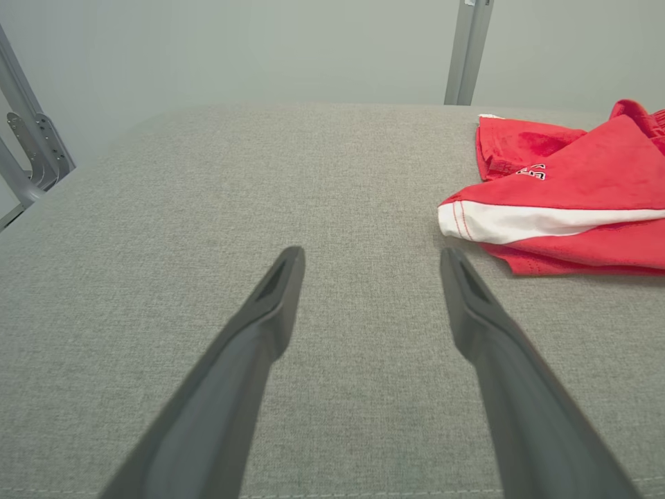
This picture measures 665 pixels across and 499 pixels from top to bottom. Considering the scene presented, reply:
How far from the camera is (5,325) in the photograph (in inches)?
8.66

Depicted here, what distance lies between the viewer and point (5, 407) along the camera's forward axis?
0.185 meters

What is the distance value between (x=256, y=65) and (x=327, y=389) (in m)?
0.762

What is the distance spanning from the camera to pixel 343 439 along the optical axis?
169 millimetres

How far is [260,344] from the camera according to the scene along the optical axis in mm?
77

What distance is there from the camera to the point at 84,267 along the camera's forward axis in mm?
250

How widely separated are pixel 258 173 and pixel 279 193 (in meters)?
0.044

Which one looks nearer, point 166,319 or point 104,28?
point 166,319

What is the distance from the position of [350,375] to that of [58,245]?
247 mm

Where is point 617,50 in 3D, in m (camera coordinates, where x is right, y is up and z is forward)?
(0.638, 0.447, 0.659)

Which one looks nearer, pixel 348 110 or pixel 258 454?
pixel 258 454

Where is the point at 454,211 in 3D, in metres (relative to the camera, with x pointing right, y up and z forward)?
(0.087, 0.028, 0.230)

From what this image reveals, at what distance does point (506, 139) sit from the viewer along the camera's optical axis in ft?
1.039

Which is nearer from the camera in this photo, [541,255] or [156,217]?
[541,255]

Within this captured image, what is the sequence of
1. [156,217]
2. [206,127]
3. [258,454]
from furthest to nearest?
[206,127], [156,217], [258,454]

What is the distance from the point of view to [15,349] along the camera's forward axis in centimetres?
20.8

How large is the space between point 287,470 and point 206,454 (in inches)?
4.87

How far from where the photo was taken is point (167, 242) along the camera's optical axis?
0.860 ft

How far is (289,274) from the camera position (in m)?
0.094

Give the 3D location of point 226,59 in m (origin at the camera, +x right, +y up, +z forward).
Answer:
(-0.233, 0.421, 0.743)

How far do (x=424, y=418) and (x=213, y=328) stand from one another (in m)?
0.131

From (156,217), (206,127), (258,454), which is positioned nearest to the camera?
(258,454)

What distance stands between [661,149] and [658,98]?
71.1cm
